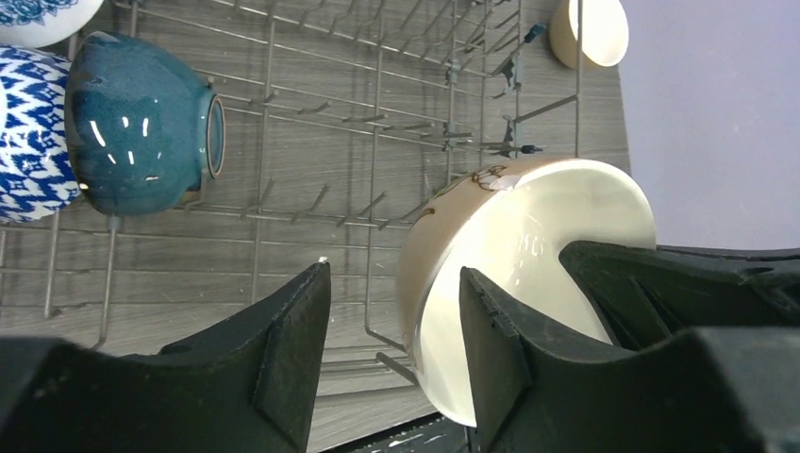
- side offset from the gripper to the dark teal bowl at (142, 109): 15.1cm to the left
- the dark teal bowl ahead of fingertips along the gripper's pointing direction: 12.8cm
